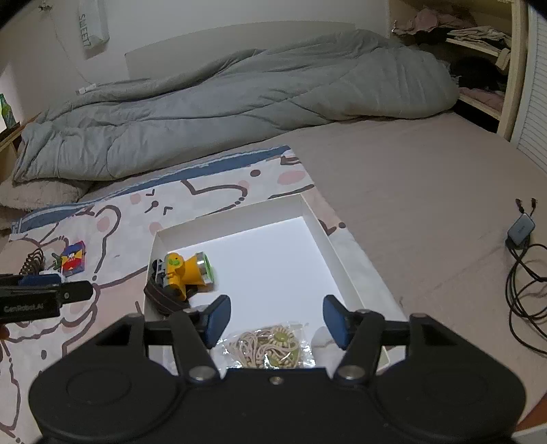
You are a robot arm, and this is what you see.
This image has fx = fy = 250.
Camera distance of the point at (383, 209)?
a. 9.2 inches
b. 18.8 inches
b

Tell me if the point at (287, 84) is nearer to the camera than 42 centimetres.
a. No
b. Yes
a

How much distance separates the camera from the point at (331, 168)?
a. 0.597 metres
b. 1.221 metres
a

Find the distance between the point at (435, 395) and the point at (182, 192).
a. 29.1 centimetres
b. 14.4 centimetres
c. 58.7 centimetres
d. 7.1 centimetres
c

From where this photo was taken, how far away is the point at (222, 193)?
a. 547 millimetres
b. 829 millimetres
a

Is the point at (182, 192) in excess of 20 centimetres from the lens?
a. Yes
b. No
a

